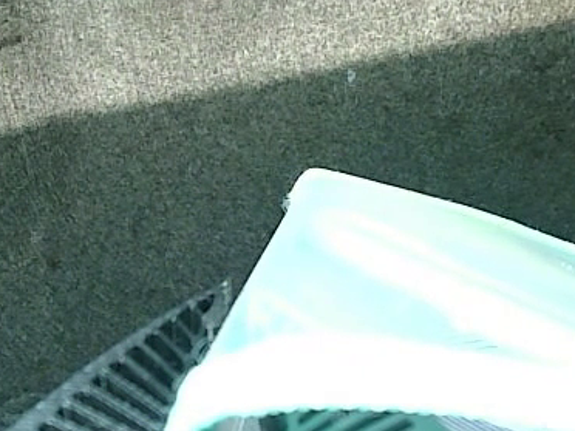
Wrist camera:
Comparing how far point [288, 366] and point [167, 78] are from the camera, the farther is point [167, 78].
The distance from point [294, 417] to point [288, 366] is 0.9cm.
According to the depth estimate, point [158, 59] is 25.5cm from the camera.
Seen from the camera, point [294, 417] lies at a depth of 10.0cm.
